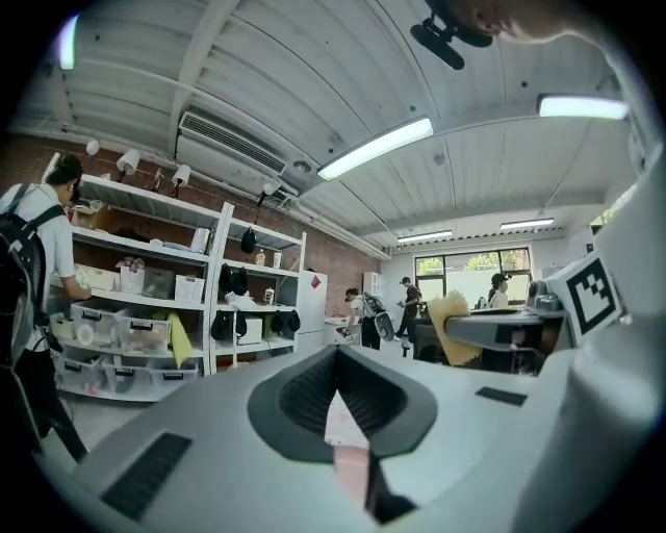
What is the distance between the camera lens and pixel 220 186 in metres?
1.67

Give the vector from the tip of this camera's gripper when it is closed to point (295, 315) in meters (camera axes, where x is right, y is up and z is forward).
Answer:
(-0.459, -0.531, 1.682)

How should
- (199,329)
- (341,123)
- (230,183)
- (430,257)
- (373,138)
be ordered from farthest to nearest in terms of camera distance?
(430,257) > (230,183) > (199,329) > (341,123) > (373,138)

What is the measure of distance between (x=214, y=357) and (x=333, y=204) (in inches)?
113.85

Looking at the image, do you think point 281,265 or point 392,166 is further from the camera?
point 281,265

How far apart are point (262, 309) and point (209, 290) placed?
56.5 cm

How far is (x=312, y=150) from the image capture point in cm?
166.2

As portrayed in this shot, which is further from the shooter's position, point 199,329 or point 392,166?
point 392,166

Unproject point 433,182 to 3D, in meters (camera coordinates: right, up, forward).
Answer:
(1.507, 1.267, 1.958)

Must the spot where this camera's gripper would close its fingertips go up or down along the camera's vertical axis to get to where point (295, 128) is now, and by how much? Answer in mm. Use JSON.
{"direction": "up", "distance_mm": 1556}

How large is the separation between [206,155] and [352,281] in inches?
145.60

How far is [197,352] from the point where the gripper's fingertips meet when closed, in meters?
1.65

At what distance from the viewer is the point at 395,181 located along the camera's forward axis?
2091 mm

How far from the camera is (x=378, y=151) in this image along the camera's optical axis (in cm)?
122.6

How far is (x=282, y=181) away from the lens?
198.2 centimetres

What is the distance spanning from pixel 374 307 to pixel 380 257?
280.2 cm

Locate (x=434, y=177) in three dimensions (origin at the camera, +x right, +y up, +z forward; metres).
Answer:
(1.458, 1.287, 1.849)

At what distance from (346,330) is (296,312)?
1.21m

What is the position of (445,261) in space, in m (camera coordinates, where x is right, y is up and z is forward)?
(3.460, 0.155, 4.213)

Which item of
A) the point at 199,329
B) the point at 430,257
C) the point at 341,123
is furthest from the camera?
the point at 430,257

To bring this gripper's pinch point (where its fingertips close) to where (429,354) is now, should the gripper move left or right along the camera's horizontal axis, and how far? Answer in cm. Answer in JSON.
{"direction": "right", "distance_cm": 81.5}

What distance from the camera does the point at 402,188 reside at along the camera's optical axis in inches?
87.82

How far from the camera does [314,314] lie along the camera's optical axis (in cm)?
214.7

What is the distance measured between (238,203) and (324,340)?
2589 mm

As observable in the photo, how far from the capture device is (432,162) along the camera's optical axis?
160.6cm

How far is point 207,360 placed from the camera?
3.453ft

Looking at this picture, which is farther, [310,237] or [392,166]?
[310,237]
